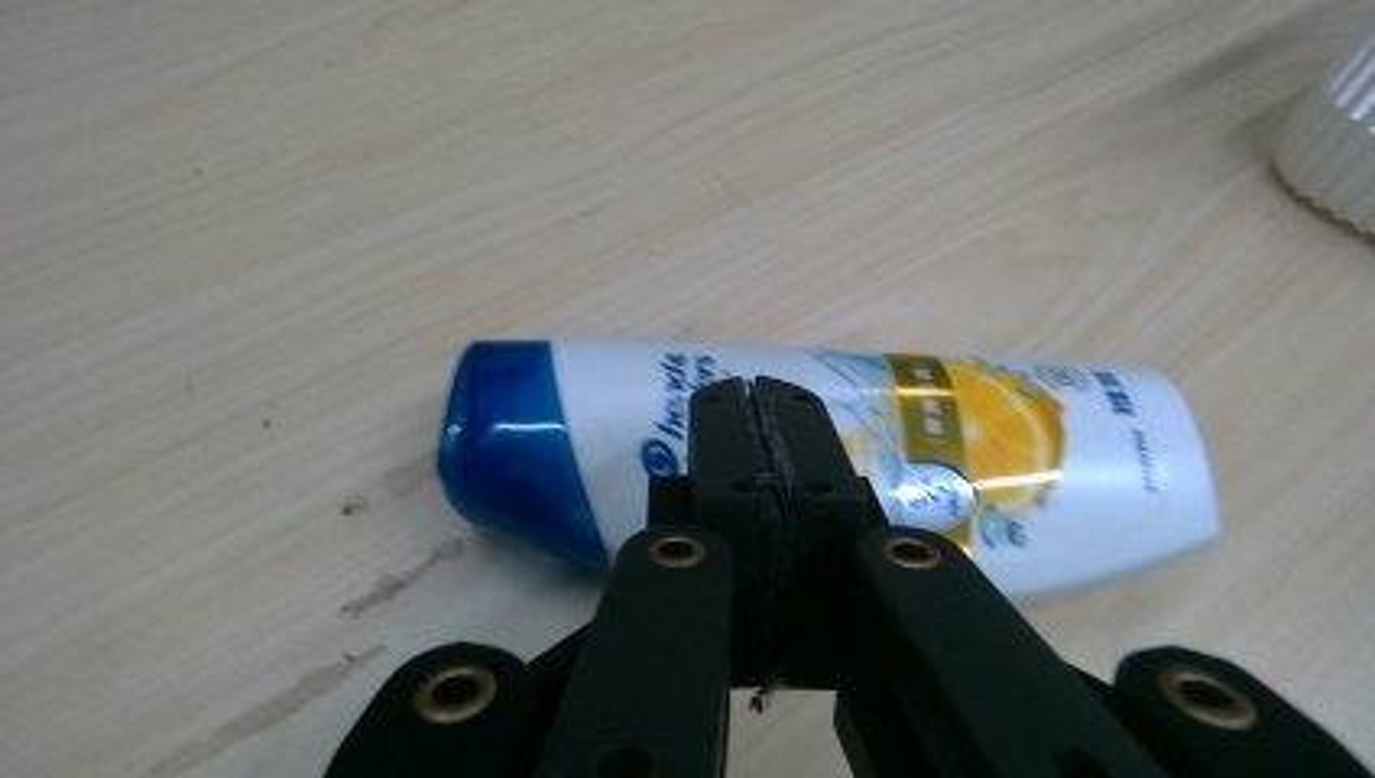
**If the image were flipped left-to-right, on which side of the blue cap seen at (507, 461) would the bottle seen at (1032, 458) be, left or right?**
left

**Is the x-value of the blue cap seen at (507, 461) larger than that of the bottle seen at (1032, 458) in the image?**
no

